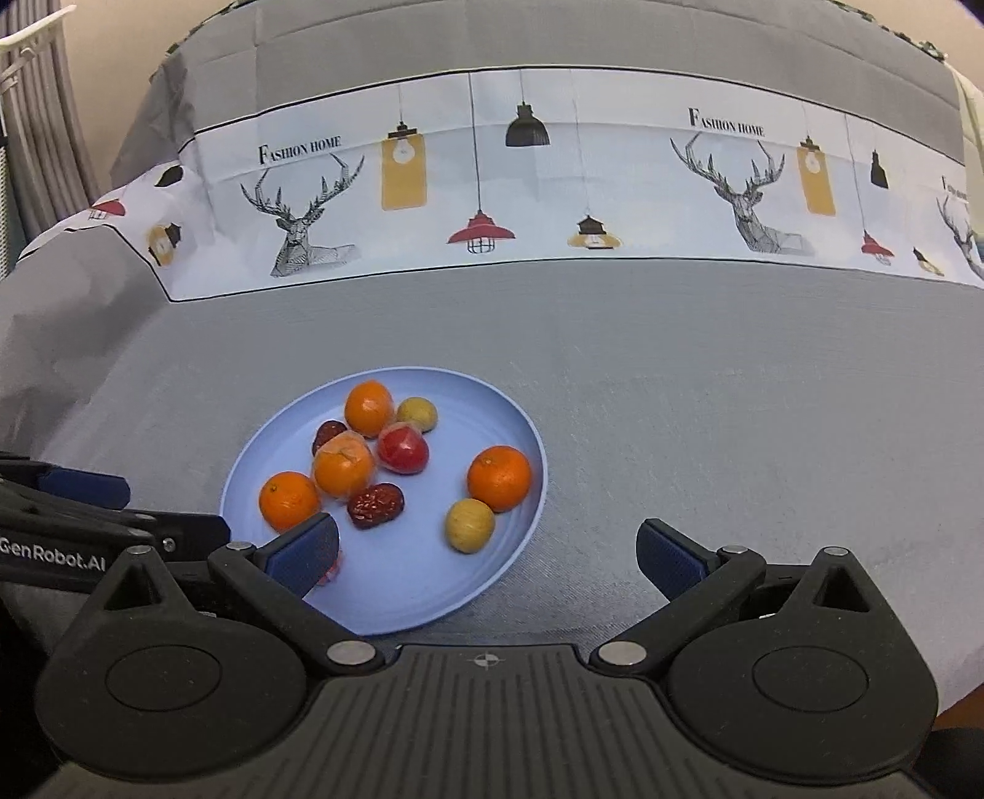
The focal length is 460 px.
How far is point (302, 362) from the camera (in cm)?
39.3
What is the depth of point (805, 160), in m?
0.502
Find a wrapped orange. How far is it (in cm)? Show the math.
Location: (345, 471)
Opposite edges: (328, 440), (357, 493)
Apparent size = sqrt((357 - 328)**2 + (493 - 440)**2) = 60 px
Real size ~ 3.5 cm
Depth = focal length * real size / apparent size = 460 * 3.5 / 60 = 26.8 cm
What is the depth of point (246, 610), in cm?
6.9
